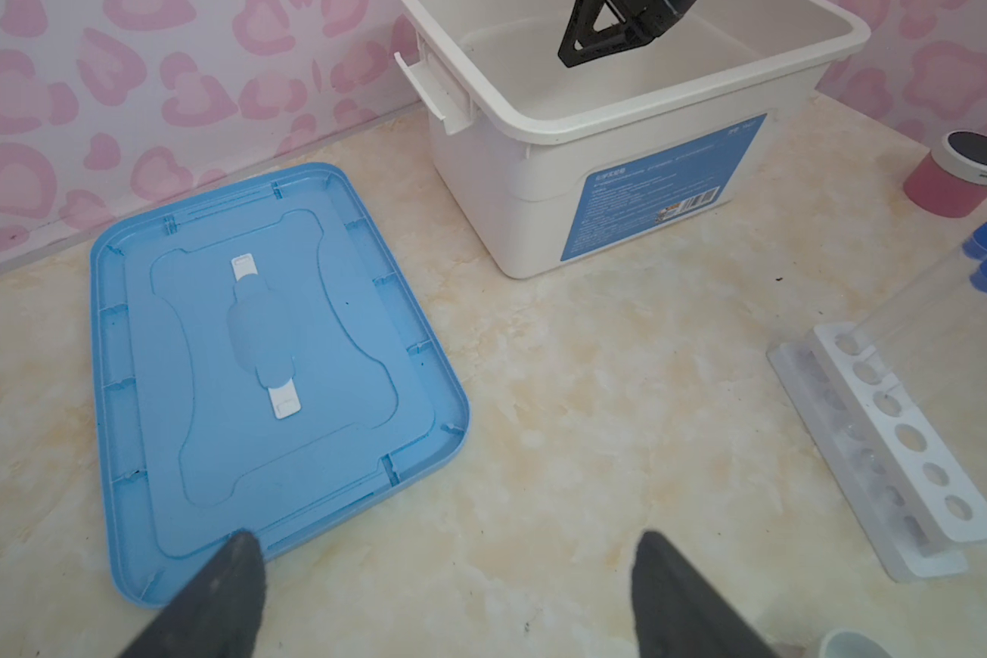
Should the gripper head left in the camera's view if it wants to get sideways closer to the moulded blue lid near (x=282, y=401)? yes
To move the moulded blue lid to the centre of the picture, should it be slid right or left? right
